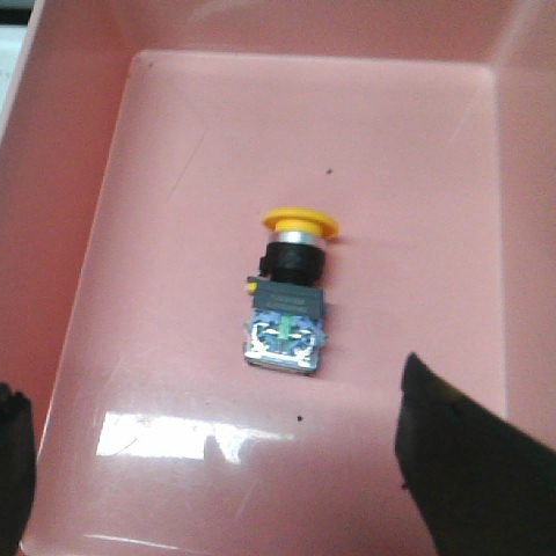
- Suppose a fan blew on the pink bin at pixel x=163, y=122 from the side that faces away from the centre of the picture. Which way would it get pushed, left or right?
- right
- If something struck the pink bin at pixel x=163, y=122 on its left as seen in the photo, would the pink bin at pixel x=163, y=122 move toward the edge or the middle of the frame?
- the middle
